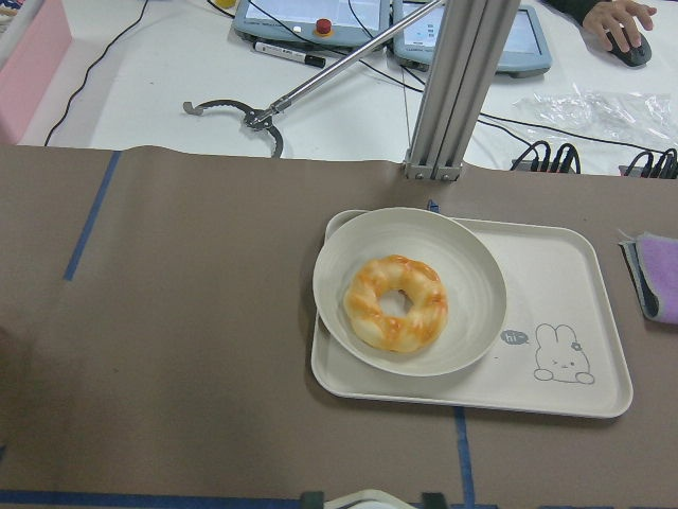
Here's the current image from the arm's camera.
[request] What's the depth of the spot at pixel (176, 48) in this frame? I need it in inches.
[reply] about 36.6 inches
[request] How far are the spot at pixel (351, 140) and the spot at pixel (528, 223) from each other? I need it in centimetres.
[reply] about 33.8 centimetres
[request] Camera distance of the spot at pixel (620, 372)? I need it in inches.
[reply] about 19.0 inches
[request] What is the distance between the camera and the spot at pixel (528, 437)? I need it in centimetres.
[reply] about 44.6 centimetres
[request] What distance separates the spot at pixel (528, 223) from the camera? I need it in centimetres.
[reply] about 59.5 centimetres
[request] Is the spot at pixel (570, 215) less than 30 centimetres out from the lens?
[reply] no
